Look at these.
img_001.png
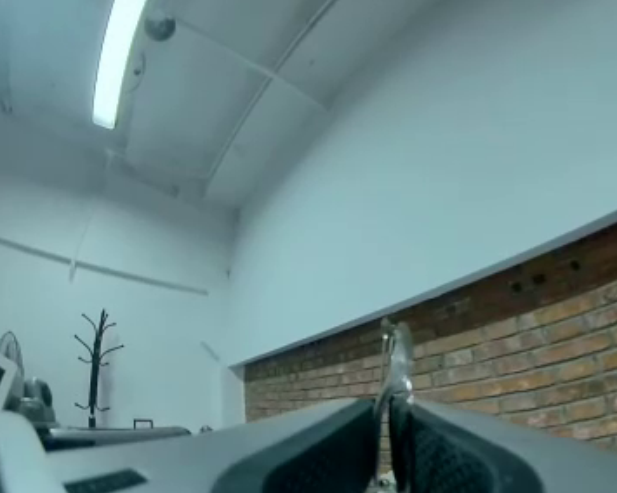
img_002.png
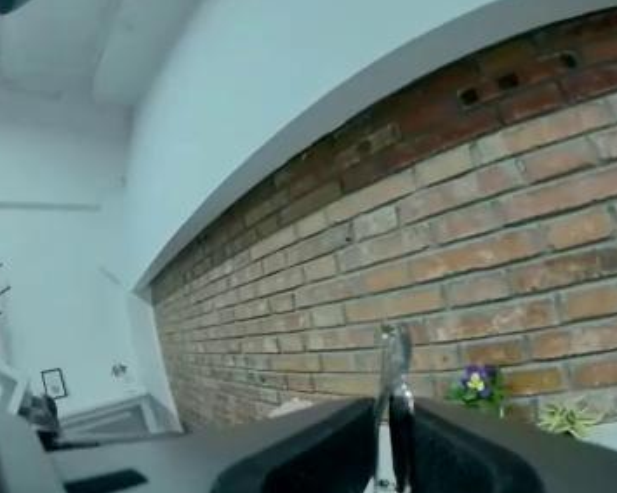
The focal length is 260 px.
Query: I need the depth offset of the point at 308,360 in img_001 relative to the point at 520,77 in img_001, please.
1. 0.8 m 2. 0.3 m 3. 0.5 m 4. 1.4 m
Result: 1. 0.8 m
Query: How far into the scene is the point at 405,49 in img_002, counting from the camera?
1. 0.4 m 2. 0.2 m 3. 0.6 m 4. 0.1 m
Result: 1. 0.4 m
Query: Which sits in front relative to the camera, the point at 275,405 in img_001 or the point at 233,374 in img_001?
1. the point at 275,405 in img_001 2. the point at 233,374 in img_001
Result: 1. the point at 275,405 in img_001
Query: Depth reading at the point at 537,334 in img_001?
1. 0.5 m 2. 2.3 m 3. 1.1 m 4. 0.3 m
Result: 1. 0.5 m
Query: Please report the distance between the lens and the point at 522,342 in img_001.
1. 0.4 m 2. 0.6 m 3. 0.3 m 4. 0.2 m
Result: 2. 0.6 m
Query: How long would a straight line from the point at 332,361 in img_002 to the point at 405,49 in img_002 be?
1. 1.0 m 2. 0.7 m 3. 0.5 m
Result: 2. 0.7 m
